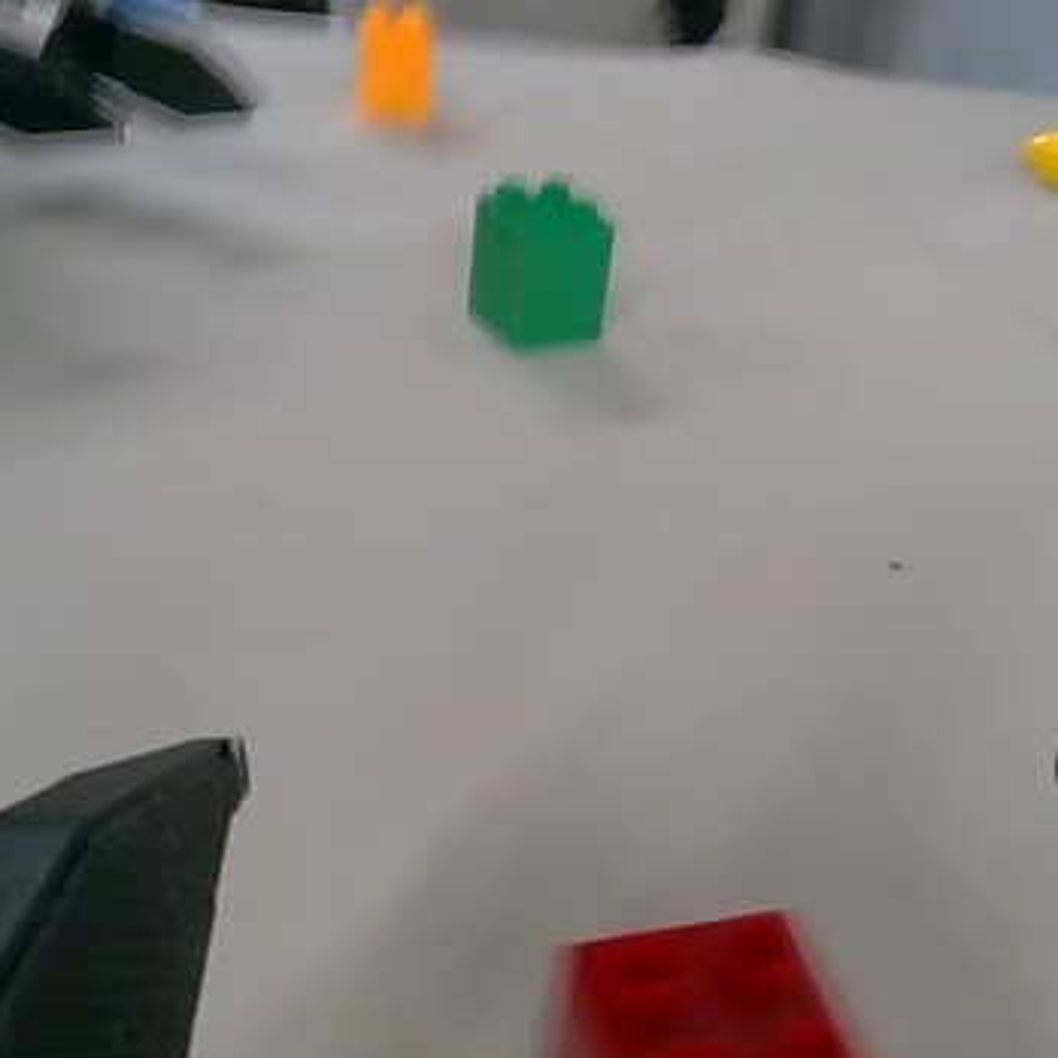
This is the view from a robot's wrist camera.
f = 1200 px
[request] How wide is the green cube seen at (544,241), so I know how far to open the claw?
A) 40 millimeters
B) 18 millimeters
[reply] A)
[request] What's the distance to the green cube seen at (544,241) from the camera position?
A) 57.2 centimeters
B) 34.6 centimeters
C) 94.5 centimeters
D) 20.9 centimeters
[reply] B)
